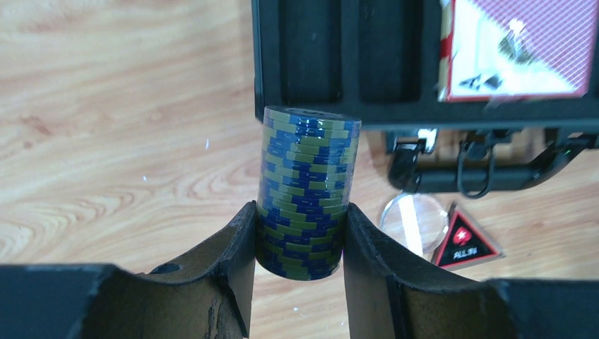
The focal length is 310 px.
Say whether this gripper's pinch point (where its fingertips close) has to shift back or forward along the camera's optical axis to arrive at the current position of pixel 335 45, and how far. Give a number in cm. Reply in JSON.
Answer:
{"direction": "forward", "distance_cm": 6.1}

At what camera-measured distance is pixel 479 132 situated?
20.7cm

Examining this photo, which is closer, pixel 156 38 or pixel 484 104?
pixel 484 104

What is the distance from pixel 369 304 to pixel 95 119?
274 millimetres

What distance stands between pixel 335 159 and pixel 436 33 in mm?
140

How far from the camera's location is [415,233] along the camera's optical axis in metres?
0.272

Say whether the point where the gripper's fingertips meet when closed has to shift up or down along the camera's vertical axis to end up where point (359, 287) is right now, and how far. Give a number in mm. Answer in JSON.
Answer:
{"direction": "down", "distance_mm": 18}

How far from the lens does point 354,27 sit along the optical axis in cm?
19.3

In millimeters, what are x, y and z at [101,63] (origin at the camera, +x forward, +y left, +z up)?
(248, 167, 89)

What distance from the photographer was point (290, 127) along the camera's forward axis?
4.13 inches

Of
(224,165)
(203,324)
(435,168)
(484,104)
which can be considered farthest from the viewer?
(224,165)

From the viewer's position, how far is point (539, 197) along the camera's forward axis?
269 millimetres

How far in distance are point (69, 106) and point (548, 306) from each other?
32.3 centimetres

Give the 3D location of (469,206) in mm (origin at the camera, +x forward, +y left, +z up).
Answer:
(271, -147, -30)

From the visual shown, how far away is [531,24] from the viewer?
18.4cm

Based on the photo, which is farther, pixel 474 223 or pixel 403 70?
pixel 474 223

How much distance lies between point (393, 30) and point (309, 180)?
0.158 meters

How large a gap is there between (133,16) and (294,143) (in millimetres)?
221

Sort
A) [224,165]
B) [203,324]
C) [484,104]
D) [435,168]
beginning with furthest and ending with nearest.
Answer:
[224,165] → [435,168] → [484,104] → [203,324]

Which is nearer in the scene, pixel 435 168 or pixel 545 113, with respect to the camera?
pixel 545 113

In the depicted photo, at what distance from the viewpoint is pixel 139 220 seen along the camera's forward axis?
0.899ft

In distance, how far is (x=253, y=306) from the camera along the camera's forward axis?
290 millimetres

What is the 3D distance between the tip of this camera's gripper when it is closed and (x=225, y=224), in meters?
0.146

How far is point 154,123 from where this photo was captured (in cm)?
25.7

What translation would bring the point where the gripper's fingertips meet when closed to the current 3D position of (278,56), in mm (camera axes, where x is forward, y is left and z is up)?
(48, 16, 92)

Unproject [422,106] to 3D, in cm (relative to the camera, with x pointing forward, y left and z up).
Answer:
(20.2, -7.7, 4.4)

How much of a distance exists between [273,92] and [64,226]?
0.234 m
